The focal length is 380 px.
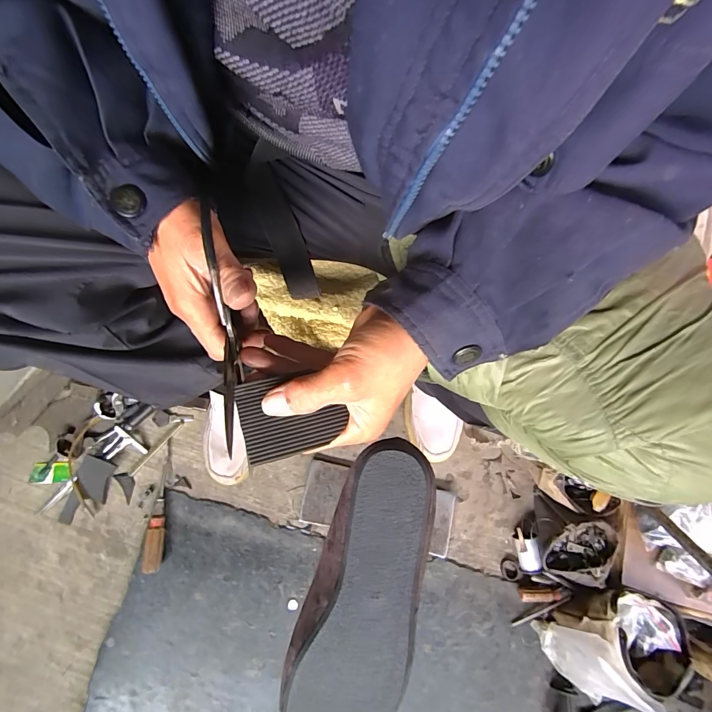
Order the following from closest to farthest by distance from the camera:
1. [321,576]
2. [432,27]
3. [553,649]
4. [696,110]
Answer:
[432,27] < [696,110] < [321,576] < [553,649]

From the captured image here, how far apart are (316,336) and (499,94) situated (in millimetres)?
342

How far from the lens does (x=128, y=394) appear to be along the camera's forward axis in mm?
498

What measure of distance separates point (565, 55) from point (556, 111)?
1.6cm

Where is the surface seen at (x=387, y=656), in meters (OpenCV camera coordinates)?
(0.022, 0.212, 0.267)

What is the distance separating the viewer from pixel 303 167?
329mm

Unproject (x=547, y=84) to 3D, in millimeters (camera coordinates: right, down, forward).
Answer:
(65, -91, 128)

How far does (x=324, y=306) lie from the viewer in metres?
0.44

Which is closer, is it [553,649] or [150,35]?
[150,35]

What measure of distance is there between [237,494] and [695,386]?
610mm

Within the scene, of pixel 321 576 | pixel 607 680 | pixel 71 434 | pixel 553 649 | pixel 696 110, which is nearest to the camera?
pixel 696 110

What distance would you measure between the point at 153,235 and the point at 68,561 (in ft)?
2.02

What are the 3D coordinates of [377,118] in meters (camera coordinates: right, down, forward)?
(0.009, -0.103, 0.166)

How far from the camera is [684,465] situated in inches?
9.29

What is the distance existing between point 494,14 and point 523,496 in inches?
25.67

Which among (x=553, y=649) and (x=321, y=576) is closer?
(x=321, y=576)

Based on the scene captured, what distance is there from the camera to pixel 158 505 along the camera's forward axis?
615mm

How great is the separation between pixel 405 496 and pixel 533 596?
1.469ft

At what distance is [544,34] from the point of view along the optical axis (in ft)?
0.39

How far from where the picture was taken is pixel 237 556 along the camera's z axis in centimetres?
60.3

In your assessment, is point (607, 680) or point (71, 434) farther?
point (71, 434)

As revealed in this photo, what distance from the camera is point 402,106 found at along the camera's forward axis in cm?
15.4

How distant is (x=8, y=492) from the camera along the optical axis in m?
0.61
